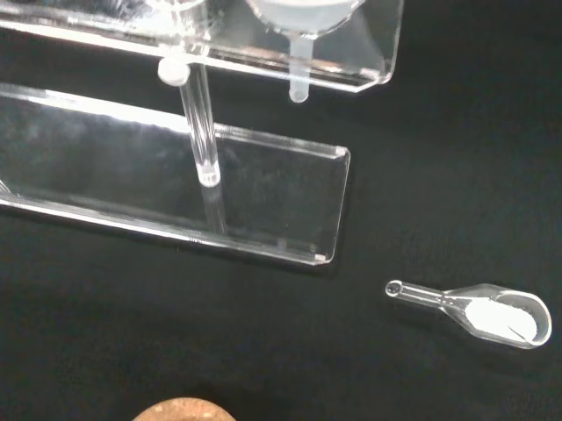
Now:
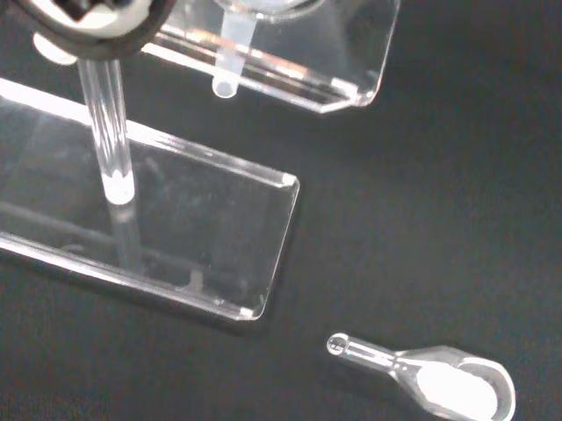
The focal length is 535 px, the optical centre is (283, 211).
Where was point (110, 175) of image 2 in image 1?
[202, 165]
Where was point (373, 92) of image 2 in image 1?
[390, 73]
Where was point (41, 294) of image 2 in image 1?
[162, 259]
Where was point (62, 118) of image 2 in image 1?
[158, 127]
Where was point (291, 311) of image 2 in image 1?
[355, 256]
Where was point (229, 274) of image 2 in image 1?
[301, 232]
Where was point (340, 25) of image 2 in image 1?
[363, 31]
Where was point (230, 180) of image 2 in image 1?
[293, 158]
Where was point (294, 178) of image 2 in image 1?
[345, 149]
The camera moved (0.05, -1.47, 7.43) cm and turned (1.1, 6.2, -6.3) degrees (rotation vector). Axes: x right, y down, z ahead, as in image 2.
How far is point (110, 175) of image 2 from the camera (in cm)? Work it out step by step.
Match in image 1: (202, 165)
Lens distortion: small
Corrected for the turn = (202, 165) rotated by (-1.1, -6.2, 6.3) degrees = (147, 162)
Parallax in x = 147 - 110 = 37 px
Pixels from centre = 147 - 283 = -136 px
Depth = (focal length * move right - pixels from centre * move ahead) / parallax = (535 * 0.05 - (-136) * 7.43) / 37 = (26.75 - (-1010.48)) / 37 = 1037.23 / 37 = 28.0 cm
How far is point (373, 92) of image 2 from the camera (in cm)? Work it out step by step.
Match in image 1: (390, 73)
Lens distortion: small
Corrected for the turn = (390, 73) rotated by (-1.1, -6.2, 6.3) degrees = (344, 95)
Parallax in x = 344 - 373 = -29 px
Pixels from centre = 344 - 283 = 61 px
Depth = (focal length * move right - pixels from centre * move ahead) / parallax = (535 * 0.05 - 61 * 7.43) / (-29) = (26.75 - 453.23) / (-29) = -426.48 / (-29) = 14.7 cm
